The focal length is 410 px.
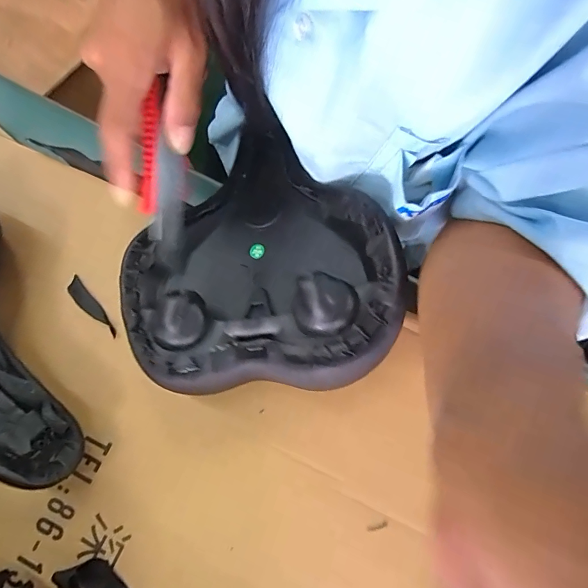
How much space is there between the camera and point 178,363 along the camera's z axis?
0.235 metres

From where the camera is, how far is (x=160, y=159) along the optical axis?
0.828ft

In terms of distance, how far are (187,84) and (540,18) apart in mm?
181

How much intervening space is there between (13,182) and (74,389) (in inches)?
7.53

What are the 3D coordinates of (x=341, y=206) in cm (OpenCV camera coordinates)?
(2.8, -5.1, 23.7)

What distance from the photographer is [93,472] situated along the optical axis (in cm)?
27.3

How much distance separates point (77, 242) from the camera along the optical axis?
0.323 meters

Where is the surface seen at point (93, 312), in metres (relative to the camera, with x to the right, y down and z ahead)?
(-0.150, 0.014, 0.303)

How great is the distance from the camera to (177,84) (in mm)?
240

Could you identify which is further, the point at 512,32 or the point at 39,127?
the point at 39,127

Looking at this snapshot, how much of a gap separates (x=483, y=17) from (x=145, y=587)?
0.344 metres

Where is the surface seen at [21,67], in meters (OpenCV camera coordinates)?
(-0.410, -0.341, 0.610)

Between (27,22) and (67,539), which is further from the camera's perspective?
(27,22)

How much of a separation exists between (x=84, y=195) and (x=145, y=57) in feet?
0.496

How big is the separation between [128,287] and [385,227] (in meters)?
0.164

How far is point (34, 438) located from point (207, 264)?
149mm

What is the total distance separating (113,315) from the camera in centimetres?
30.1

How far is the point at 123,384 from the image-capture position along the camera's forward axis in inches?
11.24

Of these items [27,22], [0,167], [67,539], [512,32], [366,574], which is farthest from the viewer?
[27,22]

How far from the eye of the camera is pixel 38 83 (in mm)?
597

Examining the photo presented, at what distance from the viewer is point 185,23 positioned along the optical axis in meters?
0.223

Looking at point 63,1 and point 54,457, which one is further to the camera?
point 63,1

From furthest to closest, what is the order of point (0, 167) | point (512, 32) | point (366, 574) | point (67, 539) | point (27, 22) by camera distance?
1. point (27, 22)
2. point (0, 167)
3. point (67, 539)
4. point (366, 574)
5. point (512, 32)
